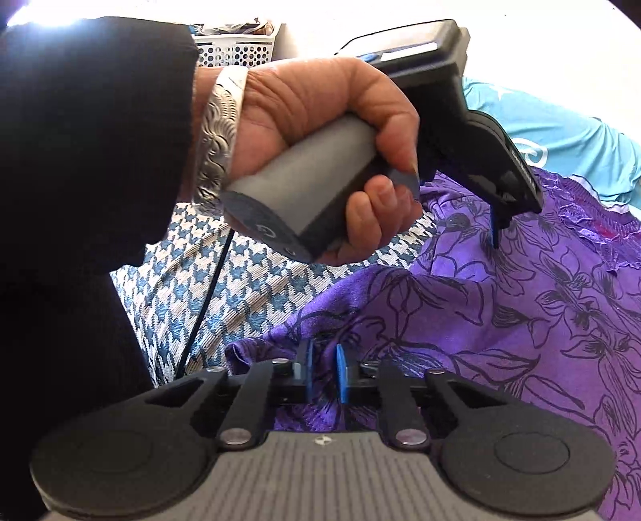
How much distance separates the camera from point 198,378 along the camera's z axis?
8.1 cm

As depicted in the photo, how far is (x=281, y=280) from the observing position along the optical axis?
218mm

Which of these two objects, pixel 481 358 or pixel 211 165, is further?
pixel 481 358

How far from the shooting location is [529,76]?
1.262ft

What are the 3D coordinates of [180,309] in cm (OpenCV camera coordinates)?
(-10.4, 2.3, 20.2)

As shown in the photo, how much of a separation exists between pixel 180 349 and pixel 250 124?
0.154m

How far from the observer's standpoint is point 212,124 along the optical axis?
0.080m

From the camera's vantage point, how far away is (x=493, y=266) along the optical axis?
21.4cm

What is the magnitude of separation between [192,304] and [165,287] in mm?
37

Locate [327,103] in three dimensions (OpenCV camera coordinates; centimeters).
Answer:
(0.2, -6.4, 9.6)

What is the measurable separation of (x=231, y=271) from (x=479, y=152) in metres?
0.194

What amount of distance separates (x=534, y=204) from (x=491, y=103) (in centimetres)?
40.9

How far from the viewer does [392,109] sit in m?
0.101

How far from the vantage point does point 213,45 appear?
514 millimetres

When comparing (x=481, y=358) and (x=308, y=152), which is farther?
(x=481, y=358)

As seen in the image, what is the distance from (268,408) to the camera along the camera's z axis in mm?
71
